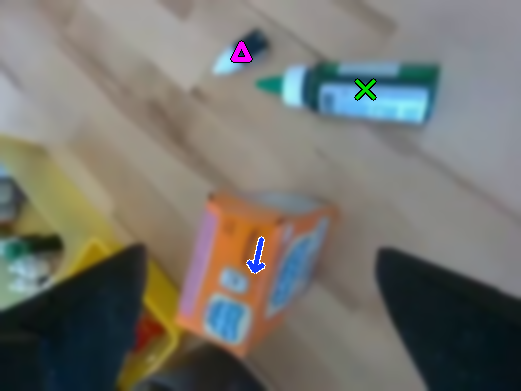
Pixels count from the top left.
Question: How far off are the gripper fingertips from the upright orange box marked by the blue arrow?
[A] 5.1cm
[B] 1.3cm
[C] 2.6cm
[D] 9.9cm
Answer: A

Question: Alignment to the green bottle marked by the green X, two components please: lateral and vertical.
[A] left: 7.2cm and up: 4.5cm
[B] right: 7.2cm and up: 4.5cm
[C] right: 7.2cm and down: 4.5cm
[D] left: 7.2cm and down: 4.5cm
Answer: B

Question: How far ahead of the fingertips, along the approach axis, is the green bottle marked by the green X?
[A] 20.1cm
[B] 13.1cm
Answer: B

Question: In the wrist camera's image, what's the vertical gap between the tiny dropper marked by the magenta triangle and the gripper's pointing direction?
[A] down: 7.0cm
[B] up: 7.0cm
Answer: B

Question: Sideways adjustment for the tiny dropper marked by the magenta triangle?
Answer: Left: 0.3cm.

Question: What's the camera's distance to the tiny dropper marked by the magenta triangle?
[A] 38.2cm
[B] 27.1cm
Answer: B

